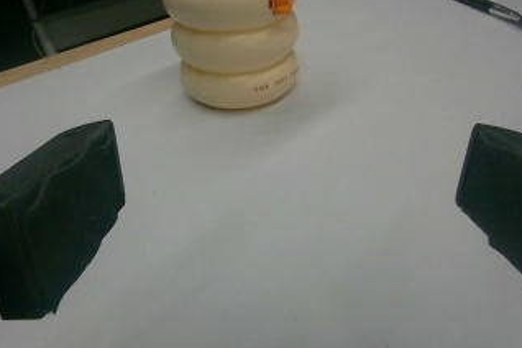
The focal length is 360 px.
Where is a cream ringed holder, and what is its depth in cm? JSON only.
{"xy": [235, 36], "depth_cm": 25.1}
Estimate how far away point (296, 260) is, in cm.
17.7
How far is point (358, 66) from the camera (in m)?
0.343
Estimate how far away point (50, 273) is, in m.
0.065
